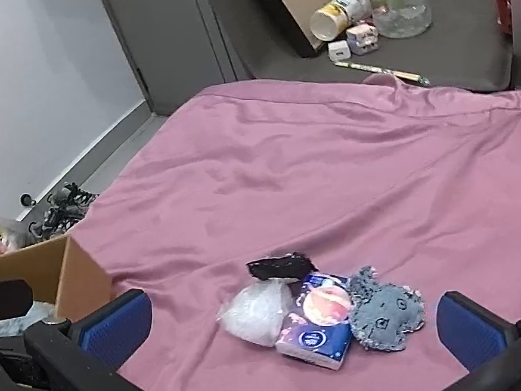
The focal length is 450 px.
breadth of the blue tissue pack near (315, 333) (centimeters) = 4.8
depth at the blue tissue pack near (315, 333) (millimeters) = 333
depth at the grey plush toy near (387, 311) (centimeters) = 33.4
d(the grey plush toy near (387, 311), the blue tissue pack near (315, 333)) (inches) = 2.3
